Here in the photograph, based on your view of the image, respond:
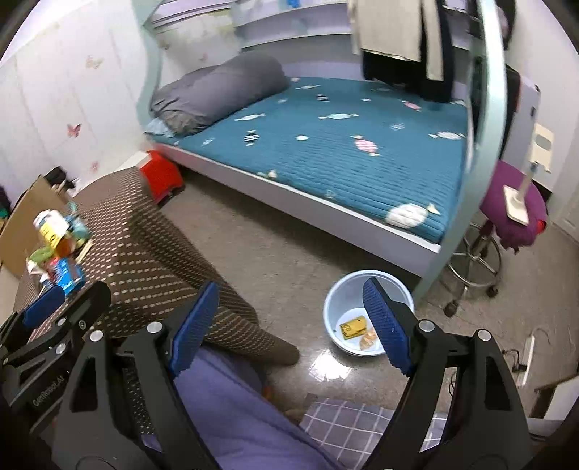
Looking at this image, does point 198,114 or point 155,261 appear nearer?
point 155,261

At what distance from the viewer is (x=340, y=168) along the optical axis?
65.3 cm

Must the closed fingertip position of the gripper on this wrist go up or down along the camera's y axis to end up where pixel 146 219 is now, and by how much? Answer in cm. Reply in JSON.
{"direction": "up", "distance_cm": 4.2}

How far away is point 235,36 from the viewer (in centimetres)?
150.5

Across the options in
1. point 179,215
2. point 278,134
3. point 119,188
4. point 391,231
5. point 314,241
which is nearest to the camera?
point 119,188

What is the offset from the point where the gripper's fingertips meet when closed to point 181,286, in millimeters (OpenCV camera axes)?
(-164, 57, 164)

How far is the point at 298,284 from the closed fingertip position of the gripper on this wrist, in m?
0.799

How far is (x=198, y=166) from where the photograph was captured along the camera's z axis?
106.8 cm

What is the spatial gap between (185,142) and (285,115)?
0.571m

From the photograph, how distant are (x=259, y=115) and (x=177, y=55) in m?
1.071

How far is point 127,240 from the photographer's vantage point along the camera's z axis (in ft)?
0.744

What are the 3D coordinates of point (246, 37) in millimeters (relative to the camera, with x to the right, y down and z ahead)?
(-423, -1735, 1516)

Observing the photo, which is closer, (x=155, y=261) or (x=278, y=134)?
(x=155, y=261)

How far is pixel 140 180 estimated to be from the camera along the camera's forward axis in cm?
34.7

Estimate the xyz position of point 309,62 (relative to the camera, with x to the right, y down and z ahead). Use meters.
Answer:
(0.144, -1.277, 1.447)

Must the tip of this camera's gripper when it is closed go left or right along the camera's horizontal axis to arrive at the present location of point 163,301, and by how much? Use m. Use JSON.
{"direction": "left", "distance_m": 0.169}

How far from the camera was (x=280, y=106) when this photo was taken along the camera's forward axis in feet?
3.780

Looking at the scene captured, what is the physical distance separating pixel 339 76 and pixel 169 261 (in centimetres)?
168.0

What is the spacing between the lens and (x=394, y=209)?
0.503 metres

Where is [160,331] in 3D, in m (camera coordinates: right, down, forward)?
(-0.049, 0.041, 0.066)

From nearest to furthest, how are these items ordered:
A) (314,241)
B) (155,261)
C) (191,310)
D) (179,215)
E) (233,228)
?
(191,310)
(155,261)
(314,241)
(233,228)
(179,215)

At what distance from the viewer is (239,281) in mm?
957

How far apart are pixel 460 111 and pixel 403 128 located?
489mm

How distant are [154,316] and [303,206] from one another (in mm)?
544

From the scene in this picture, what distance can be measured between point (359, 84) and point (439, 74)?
2.227ft

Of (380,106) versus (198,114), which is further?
(198,114)

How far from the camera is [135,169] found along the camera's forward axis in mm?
384
